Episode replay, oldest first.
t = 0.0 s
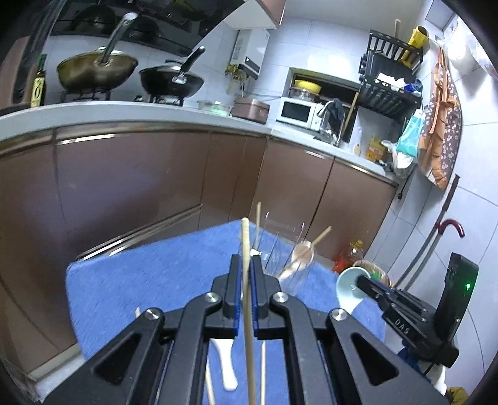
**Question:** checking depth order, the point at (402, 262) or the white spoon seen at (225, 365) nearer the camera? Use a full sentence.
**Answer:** Between the point at (402, 262) and the white spoon seen at (225, 365), the one that comes first in depth is the white spoon seen at (225, 365).

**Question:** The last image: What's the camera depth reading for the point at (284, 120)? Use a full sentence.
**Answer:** The point at (284, 120) appears at a camera distance of 158.8 centimetres.

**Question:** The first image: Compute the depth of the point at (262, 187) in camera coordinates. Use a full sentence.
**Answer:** From the lens, the point at (262, 187) is about 131.6 centimetres away.

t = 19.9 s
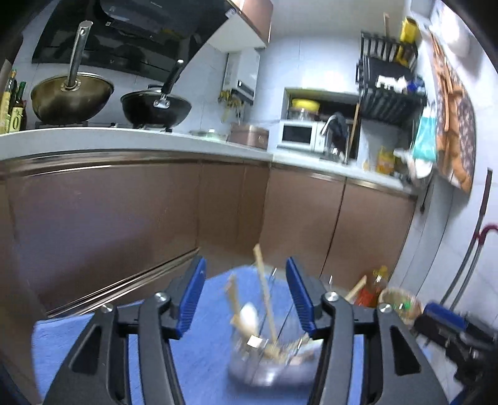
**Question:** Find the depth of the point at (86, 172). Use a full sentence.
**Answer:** The point at (86, 172) lies at roughly 27.3 centimetres from the camera.

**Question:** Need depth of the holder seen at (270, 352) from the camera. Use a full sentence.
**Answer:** The distance from the camera to the holder seen at (270, 352) is 16.4 centimetres.

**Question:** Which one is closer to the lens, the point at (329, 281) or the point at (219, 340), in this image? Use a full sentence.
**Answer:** Of the two, the point at (329, 281) and the point at (219, 340), the one nearest the camera is the point at (219, 340).

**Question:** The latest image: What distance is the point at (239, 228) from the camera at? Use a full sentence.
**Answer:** The distance from the camera to the point at (239, 228) is 94.0 centimetres.

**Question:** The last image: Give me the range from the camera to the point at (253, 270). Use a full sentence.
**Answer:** The z-distance from the camera to the point at (253, 270) is 51.1 centimetres.

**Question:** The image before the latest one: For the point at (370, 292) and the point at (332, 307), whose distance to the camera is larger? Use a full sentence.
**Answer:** Comparing the point at (332, 307) and the point at (370, 292), the more distant object is the point at (332, 307).

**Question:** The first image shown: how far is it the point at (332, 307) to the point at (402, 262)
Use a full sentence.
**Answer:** The point at (402, 262) lies at a distance from the point at (332, 307) of about 76.5 centimetres.

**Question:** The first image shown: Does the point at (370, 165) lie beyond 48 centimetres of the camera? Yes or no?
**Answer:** Yes

